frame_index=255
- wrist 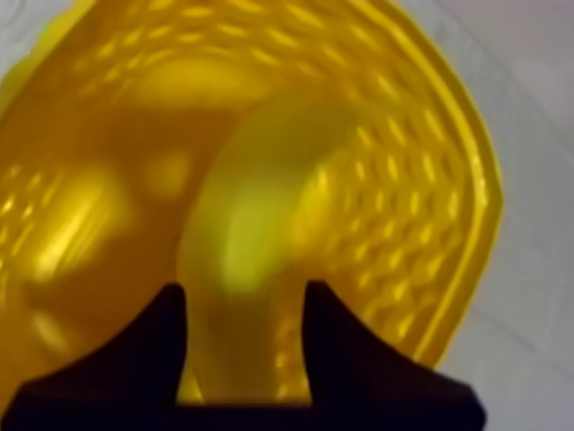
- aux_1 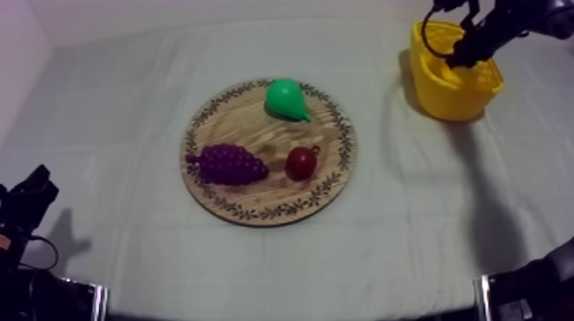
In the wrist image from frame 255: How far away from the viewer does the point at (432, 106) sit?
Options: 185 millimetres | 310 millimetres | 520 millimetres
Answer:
185 millimetres
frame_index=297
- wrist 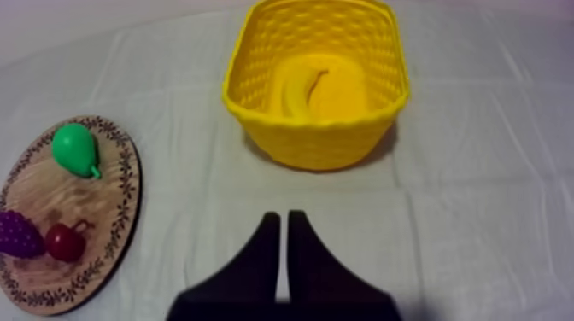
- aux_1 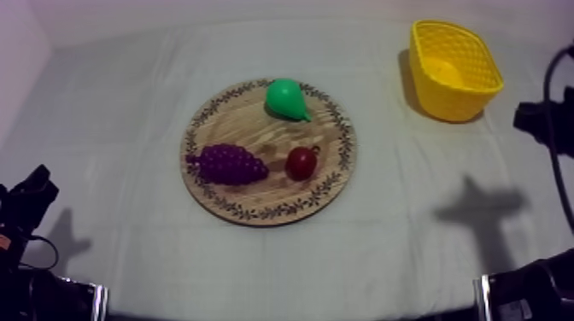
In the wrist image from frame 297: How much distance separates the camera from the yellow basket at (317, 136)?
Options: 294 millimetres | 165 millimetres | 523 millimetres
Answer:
294 millimetres
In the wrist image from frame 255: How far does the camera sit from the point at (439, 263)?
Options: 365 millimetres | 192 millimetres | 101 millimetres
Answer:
192 millimetres
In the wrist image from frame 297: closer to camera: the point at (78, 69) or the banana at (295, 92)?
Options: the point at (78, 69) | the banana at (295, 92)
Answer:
the banana at (295, 92)
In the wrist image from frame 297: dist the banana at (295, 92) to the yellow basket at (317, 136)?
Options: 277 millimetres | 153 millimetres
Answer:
153 millimetres
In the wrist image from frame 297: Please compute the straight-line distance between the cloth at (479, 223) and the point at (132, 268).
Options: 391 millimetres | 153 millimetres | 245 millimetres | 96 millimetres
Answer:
391 millimetres
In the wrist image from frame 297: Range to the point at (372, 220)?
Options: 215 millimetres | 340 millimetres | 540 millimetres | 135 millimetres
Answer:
340 millimetres
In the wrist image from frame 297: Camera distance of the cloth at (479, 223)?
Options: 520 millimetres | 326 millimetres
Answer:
326 millimetres
